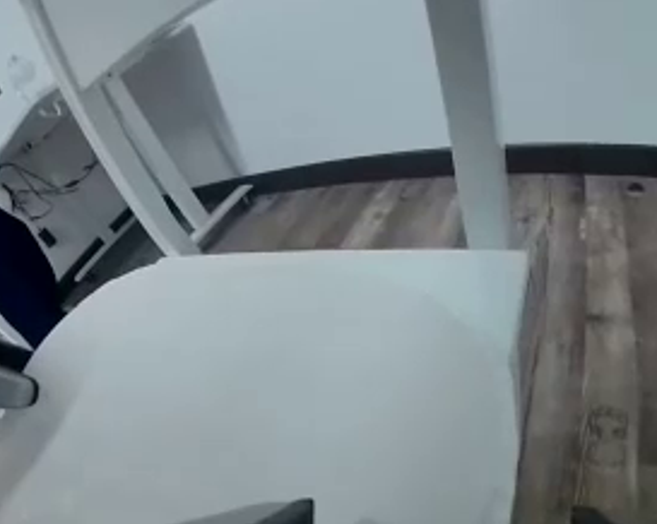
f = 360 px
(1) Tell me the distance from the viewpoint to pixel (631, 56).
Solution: 71.5 centimetres.
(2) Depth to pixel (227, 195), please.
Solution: 194.9 centimetres.
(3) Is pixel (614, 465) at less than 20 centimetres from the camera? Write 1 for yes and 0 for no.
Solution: 0
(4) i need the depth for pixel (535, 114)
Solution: 97.6 centimetres.
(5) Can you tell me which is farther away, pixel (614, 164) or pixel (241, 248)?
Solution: Pixel (241, 248).
